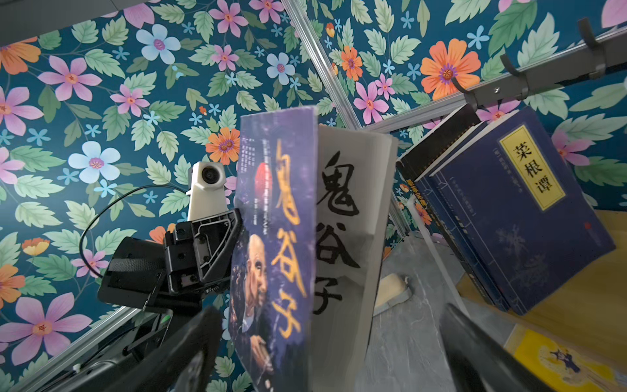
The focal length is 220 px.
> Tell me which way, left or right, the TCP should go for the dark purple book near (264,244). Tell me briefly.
That's left.
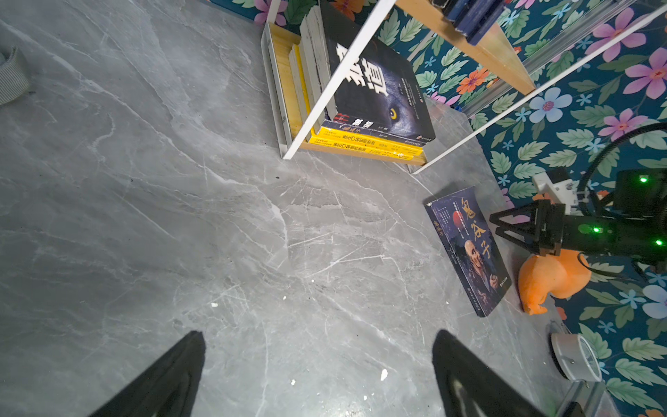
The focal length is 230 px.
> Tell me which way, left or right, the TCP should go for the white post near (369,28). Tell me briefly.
That's right.
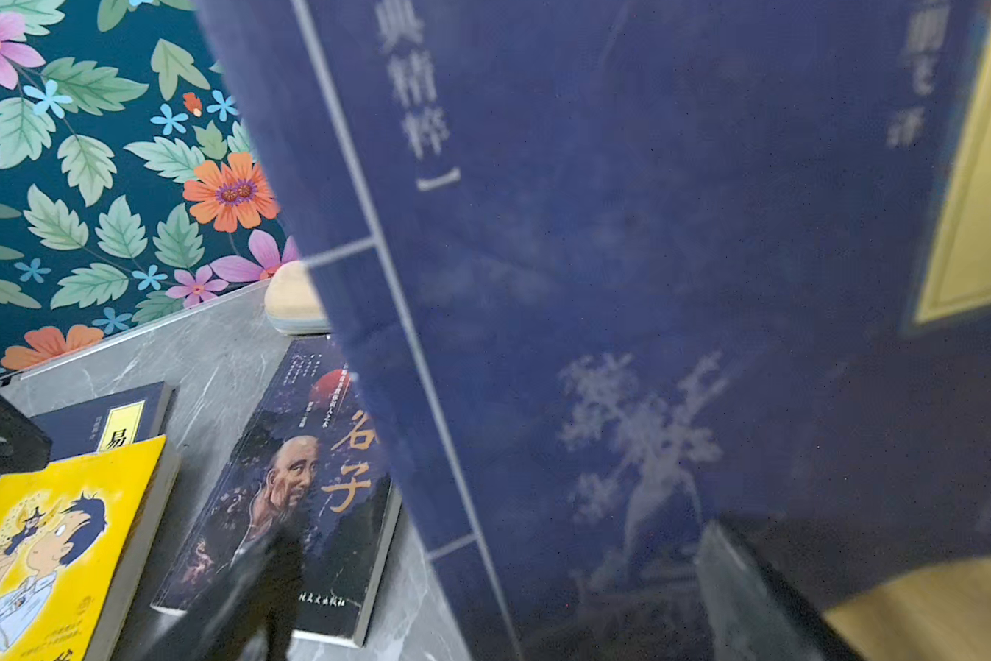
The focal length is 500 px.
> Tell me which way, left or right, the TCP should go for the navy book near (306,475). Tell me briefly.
That's left.
